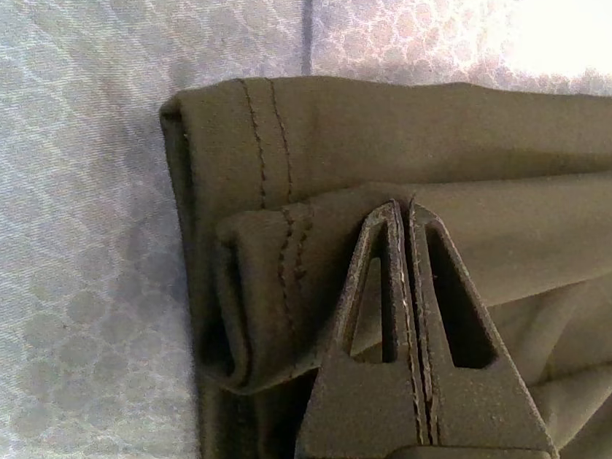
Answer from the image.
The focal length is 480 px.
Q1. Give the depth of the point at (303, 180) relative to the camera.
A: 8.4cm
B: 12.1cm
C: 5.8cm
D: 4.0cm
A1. B

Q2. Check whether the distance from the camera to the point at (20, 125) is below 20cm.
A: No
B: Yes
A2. B

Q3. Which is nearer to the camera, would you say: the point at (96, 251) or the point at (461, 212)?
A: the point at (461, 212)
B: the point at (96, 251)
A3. B

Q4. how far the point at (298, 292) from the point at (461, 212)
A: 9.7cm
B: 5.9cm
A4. B

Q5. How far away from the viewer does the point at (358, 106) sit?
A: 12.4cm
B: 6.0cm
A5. A

